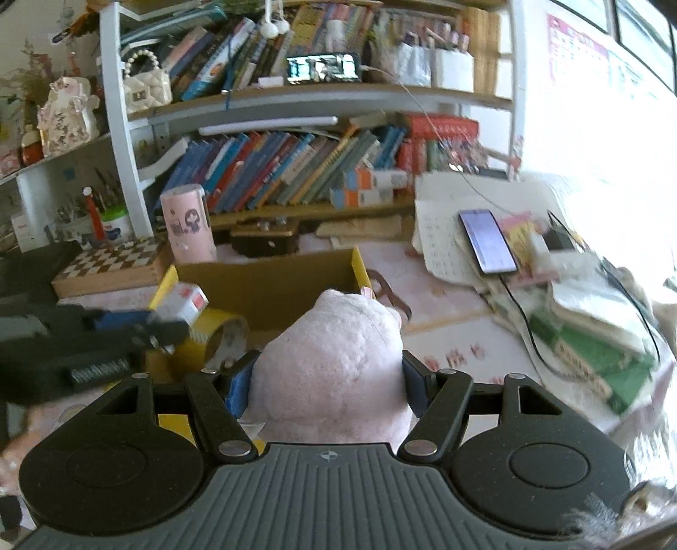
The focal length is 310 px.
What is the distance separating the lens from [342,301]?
0.14 metres

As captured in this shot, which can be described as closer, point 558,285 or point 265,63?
point 558,285

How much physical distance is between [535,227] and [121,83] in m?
0.90

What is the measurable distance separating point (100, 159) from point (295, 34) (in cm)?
70.3

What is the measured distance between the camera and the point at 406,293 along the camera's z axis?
50.0 centimetres

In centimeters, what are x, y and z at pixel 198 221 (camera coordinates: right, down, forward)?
(-23.4, -10.8, 53.5)

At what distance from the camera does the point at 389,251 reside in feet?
2.01

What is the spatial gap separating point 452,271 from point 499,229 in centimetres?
13.9

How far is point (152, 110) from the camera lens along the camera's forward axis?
51.9 cm

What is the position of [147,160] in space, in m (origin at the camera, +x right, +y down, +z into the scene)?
(-0.478, -0.320, 0.695)

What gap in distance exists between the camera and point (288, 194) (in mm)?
752

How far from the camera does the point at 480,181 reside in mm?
609

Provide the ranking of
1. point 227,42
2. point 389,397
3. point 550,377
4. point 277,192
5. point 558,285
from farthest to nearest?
point 277,192 → point 227,42 → point 558,285 → point 550,377 → point 389,397

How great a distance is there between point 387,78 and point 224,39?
36.1 cm

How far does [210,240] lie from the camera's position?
1.892ft

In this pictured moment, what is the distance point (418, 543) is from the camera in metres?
0.03

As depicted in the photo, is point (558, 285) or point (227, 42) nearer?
point (558, 285)

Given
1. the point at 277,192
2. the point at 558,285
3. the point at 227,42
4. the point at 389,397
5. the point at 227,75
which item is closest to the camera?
the point at 389,397

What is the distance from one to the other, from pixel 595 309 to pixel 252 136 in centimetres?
75.7

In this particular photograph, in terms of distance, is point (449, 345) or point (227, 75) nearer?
point (449, 345)

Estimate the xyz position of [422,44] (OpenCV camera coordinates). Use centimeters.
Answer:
(21.0, -51.9, 52.8)

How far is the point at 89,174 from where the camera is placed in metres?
0.77

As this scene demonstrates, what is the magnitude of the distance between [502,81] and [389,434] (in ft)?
2.99
